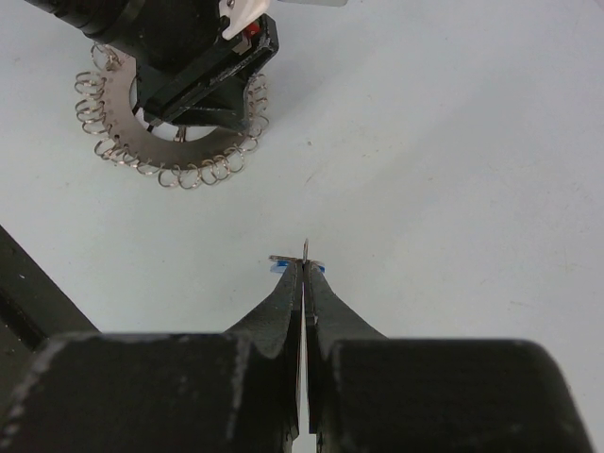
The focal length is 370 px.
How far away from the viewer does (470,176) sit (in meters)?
0.397

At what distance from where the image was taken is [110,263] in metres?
0.305

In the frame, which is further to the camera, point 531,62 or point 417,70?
point 531,62

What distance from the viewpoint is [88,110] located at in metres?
0.319

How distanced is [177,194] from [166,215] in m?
0.021

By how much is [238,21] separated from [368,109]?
223 mm

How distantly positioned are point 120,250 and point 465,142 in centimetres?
36.3

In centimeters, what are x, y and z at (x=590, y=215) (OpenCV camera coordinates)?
(32.9, -1.6, 42.3)

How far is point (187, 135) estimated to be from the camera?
33.7 centimetres

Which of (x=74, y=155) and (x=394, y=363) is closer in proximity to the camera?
(x=394, y=363)

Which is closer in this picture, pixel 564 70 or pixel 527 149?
pixel 527 149

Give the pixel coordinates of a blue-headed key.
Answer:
[279, 264]

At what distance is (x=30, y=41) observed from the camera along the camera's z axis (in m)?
0.320

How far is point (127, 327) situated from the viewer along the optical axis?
301 mm

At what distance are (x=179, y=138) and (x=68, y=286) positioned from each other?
155 millimetres

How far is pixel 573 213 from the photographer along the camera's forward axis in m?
0.419

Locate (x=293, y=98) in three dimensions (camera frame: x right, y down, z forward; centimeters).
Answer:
(-1.2, -13.0, 36.7)

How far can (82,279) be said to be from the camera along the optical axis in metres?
0.299
